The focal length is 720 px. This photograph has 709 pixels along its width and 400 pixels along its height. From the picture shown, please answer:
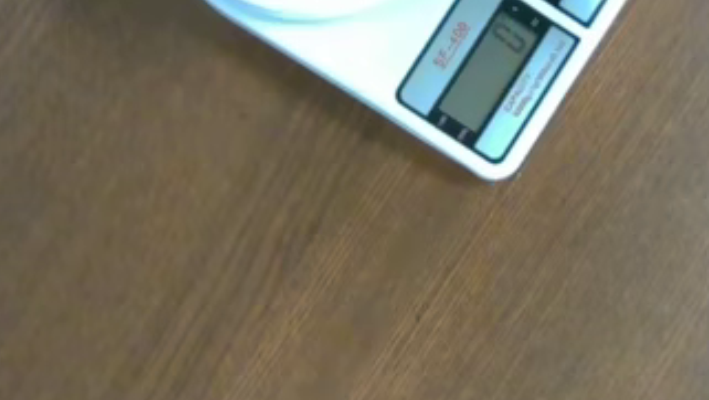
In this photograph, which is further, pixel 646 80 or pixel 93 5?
pixel 93 5

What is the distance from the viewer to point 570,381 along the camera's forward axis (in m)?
0.307

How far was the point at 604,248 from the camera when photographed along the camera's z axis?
315 millimetres

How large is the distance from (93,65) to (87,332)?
5.10 inches

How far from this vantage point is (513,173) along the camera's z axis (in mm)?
327

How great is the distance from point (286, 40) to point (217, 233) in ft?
0.306

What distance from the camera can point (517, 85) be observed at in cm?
31.8

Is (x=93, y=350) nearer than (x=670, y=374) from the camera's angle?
No

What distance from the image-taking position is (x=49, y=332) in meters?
0.350

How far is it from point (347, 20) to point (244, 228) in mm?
105

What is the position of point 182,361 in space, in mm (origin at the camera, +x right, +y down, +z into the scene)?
(-79, 76, 337)

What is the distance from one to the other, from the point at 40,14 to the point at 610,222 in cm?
29.4

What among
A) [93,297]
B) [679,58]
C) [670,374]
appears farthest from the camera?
[93,297]

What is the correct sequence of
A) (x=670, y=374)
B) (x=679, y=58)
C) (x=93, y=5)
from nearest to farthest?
(x=670, y=374) → (x=679, y=58) → (x=93, y=5)

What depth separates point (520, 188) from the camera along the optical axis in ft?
1.069

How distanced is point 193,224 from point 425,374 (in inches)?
5.11

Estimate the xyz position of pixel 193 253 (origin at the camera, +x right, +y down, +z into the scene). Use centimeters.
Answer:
(-7.5, 2.6, 34.5)

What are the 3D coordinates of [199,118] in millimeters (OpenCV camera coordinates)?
(-72, -38, 357)

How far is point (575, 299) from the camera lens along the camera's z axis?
1.026 feet

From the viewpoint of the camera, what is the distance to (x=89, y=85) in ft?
1.212

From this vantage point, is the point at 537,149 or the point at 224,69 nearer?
the point at 537,149

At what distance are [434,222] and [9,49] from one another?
22.7 centimetres

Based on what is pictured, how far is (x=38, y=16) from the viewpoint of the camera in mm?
380
